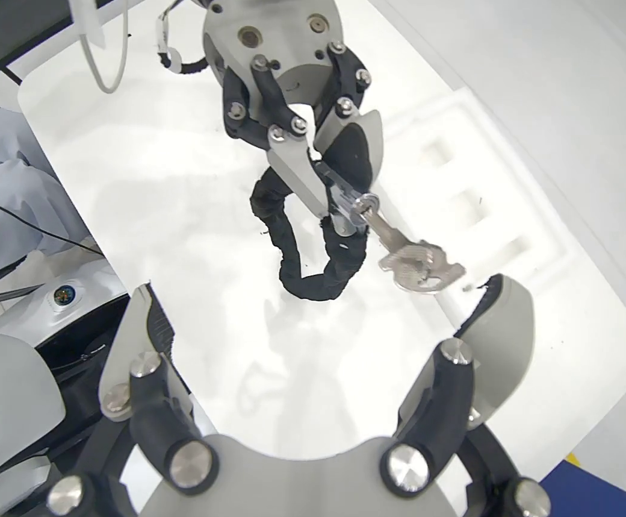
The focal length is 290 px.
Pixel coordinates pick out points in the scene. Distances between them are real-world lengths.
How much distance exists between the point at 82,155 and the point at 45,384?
1.113 feet

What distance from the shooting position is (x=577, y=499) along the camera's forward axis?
14.74 inches

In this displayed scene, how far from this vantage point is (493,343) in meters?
0.077

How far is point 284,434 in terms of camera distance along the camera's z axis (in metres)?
0.378

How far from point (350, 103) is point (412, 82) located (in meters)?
0.407

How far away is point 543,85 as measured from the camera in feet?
3.833

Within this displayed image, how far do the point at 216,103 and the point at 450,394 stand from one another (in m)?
0.514

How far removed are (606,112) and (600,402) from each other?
1.413 metres

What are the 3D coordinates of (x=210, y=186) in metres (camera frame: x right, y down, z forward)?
(-0.158, -0.108, 0.433)

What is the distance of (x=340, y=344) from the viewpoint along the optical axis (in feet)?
1.320

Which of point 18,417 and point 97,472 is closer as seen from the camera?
point 97,472

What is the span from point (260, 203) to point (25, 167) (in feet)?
2.003

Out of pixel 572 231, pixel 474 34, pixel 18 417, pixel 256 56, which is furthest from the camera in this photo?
pixel 474 34

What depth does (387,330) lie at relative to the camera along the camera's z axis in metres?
0.408

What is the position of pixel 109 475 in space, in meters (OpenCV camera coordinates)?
(-0.050, 0.053, 0.065)

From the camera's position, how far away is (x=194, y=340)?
0.394 metres

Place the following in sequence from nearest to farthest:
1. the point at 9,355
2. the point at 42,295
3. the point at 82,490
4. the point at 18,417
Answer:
the point at 82,490 → the point at 18,417 → the point at 9,355 → the point at 42,295

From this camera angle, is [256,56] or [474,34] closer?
[256,56]

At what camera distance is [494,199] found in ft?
1.367

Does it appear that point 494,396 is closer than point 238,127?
Yes

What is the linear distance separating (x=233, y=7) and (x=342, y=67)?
62 millimetres

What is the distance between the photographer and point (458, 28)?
1.194 m

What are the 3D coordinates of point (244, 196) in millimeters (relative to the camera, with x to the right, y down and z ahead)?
(-107, -93, 433)
